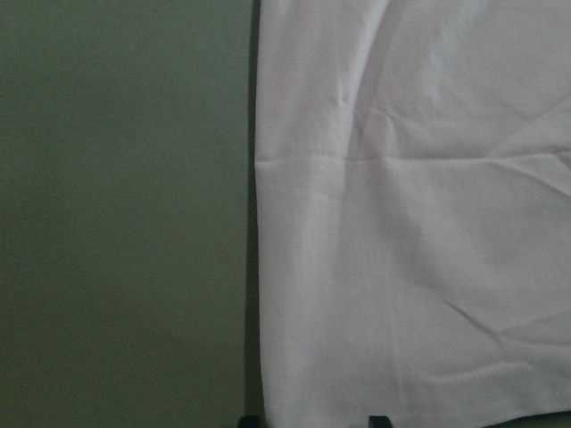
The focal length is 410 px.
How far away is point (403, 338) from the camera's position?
0.563ft

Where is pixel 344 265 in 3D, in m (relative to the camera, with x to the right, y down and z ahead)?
(0.024, 0.020, 0.171)

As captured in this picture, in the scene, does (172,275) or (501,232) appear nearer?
(172,275)

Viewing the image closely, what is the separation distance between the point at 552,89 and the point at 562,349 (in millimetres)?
118

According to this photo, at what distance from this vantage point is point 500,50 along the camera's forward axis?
0.192m

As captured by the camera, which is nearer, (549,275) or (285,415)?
(285,415)

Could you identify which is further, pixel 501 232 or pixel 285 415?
pixel 501 232

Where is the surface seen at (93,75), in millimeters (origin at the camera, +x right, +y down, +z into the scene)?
(-77, -56, 165)

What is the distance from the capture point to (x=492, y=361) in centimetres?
17.5

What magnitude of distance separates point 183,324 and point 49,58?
11.7 centimetres

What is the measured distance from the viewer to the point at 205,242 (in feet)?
0.540

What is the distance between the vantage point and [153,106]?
16.7 cm

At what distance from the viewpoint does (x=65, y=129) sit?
16.1cm

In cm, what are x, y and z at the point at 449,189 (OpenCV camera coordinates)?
(7.1, -1.2, 18.1)

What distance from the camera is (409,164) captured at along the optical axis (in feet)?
0.588

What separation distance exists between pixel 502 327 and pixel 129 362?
0.153 m

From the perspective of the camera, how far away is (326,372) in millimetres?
166

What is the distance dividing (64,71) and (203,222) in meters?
0.081

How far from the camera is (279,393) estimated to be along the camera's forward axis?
0.532 feet

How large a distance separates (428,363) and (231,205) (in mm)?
104

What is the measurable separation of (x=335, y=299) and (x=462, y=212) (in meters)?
0.068
